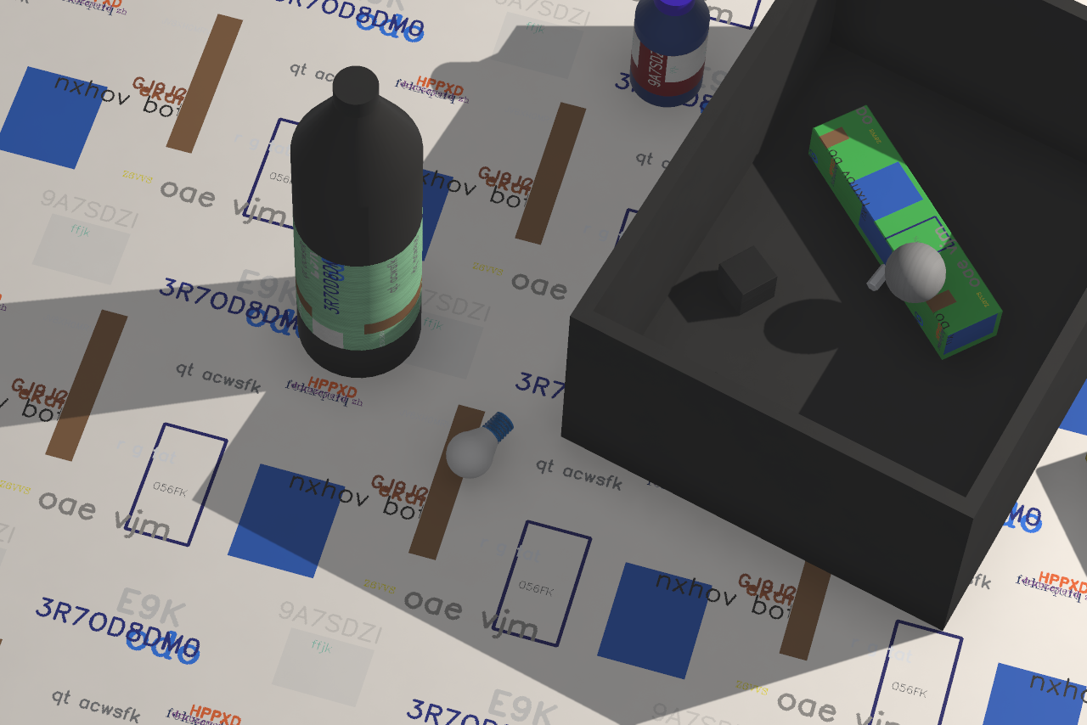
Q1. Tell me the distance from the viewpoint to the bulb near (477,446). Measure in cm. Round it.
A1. 282

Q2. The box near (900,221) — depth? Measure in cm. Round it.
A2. 291

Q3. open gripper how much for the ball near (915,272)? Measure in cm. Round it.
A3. 4

